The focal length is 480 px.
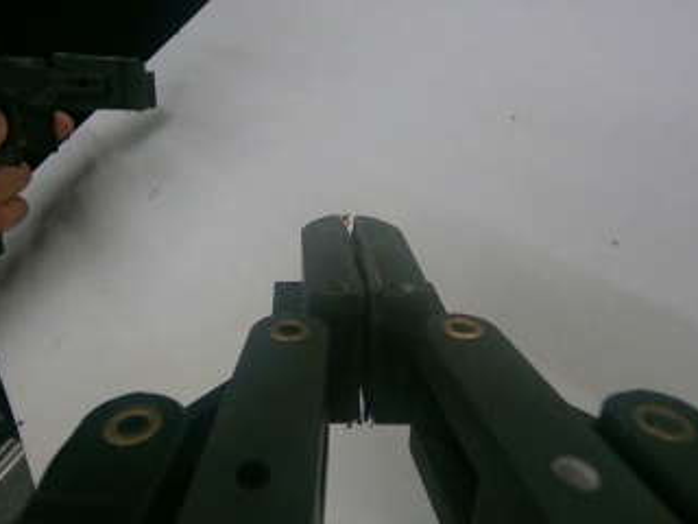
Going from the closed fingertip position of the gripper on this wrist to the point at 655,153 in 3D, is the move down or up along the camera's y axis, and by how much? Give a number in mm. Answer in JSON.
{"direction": "up", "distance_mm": 43}

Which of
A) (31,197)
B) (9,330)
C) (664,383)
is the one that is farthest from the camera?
(31,197)

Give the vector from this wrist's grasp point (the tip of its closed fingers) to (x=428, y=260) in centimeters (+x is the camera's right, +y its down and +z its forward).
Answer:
(2.9, -0.7, 6.4)

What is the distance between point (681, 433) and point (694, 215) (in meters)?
0.12

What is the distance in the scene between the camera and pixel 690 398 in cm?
12.7

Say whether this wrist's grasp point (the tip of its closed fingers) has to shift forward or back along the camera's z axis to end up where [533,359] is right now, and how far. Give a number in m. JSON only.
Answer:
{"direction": "forward", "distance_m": 0.033}

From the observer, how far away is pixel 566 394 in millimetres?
137

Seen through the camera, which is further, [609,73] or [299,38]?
[299,38]

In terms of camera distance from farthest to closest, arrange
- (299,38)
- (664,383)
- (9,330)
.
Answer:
(299,38), (9,330), (664,383)

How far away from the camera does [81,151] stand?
340mm

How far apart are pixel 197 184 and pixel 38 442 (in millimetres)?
148

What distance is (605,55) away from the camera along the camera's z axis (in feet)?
0.64

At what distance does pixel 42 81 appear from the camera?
0.20 metres

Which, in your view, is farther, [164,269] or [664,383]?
[164,269]

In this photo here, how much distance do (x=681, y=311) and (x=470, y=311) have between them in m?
0.06

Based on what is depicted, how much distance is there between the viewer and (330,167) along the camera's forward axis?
224mm

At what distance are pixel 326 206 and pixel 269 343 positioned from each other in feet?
0.48

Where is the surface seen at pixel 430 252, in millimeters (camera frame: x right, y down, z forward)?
(30, -4, 179)

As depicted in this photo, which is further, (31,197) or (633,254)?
(31,197)

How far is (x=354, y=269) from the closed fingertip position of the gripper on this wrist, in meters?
0.02

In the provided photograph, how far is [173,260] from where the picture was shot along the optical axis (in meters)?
0.23

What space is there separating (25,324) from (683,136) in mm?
318

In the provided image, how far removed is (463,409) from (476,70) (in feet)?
0.64

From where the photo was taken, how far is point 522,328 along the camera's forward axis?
0.15 meters

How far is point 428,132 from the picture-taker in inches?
8.33

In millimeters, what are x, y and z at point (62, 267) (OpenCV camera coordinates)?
(-172, 3, 270)

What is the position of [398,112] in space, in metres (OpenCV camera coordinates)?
(0.023, -0.070, 0.225)
